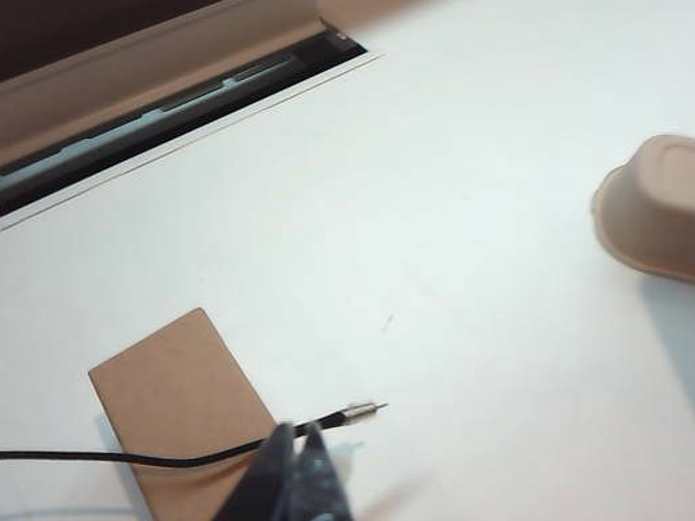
| the brown cardboard box at 178,397 horizontal side vs hand | left |
| depth reading for the brown cardboard box at 178,397 (inches) | 12 |
